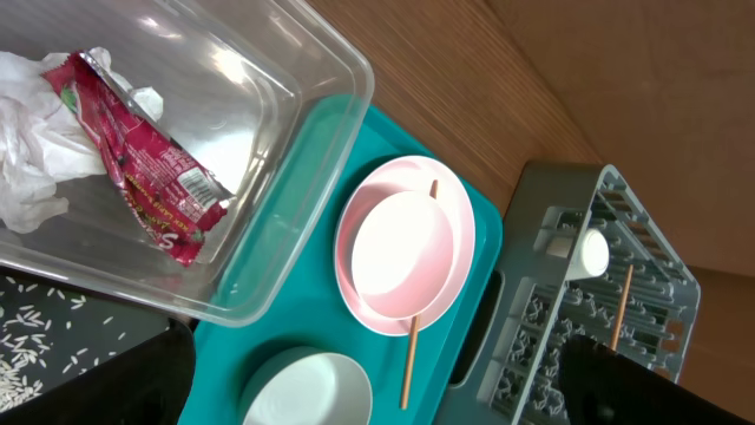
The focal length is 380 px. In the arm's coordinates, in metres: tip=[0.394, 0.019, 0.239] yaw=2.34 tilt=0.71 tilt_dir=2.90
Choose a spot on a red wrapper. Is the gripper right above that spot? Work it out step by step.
Red wrapper: at (171, 190)
Spot straight below the gripper: (196, 233)
Error right in the picture ≈ -0.014 m
Error up in the picture ≈ 0.032 m
Picture right, in the arm's axes = (cos(yaw), sin(yaw)) = (cos(2.34), sin(2.34)) = (-0.696, 0.718)
Picture up, in the arm's axes = (-sin(yaw), cos(yaw)) = (-0.718, -0.696)
Move = error right · picture right + error up · picture up = -0.014 · (-0.696, 0.718) + 0.032 · (-0.718, -0.696) = (-0.013, -0.032) m
Goal = tip + move = (0.394, 0.019) + (-0.013, -0.032) = (0.381, -0.013) m
Distance to move = √((-0.013)² + (-0.032)²) = 0.035 m
Lined up (within 0.02 m)? 0.035 ≥ 0.02, so no
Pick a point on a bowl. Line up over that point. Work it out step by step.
Bowl: at (308, 388)
Spot straight below the gripper: (196, 233)
Error right in the picture ≈ 0.094 m
Error up in the picture ≈ -0.157 m
Picture right, in the arm's axes = (cos(yaw), sin(yaw)) = (cos(2.34), sin(2.34)) = (-0.696, 0.718)
Picture up, in the arm's axes = (-sin(yaw), cos(yaw)) = (-0.718, -0.696)
Move = error right · picture right + error up · picture up = 0.094 · (-0.696, 0.718) + (-0.157) · (-0.718, -0.696) = (0.047, 0.177) m
Goal = tip + move = (0.394, 0.019) + (0.047, 0.177) = (0.441, 0.196) m
Distance to move = √(0.047² + 0.177²) = 0.183 m
Lined up before the move (within 0.02 m)? 0.183 ≥ 0.02, so no
